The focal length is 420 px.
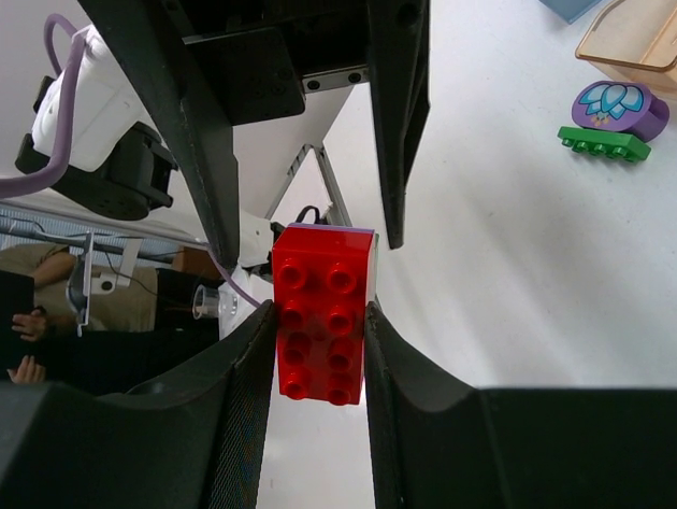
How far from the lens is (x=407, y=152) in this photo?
0.180 metres

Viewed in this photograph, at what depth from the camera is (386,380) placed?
0.266 ft

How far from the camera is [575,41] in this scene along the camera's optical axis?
0.411 meters

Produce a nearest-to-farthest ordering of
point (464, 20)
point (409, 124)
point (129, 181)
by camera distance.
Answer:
point (409, 124) < point (129, 181) < point (464, 20)

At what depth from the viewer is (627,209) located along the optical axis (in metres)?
0.337

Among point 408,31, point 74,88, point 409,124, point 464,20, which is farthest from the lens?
point 464,20

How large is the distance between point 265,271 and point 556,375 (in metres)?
0.421

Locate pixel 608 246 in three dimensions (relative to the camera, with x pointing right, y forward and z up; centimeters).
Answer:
(22.2, 34.2, 0.6)

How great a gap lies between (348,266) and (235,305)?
101.9cm

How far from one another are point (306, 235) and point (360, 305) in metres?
0.030

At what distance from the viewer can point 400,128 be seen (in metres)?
0.151

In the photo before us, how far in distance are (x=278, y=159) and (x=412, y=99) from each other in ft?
2.631

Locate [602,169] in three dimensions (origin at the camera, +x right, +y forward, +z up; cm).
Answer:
(22.8, 36.1, 7.3)

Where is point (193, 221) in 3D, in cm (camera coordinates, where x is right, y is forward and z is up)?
(-17.4, 50.8, 4.0)

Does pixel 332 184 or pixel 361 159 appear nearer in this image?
pixel 361 159

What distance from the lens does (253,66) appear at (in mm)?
181

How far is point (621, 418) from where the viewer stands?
0.033 metres

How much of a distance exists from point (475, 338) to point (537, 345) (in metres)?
0.072

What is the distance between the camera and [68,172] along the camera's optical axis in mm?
378

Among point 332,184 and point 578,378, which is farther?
point 332,184

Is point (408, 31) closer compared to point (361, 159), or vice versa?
point (408, 31)

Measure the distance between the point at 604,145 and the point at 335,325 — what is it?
1.018 feet

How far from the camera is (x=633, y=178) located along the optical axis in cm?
33.8
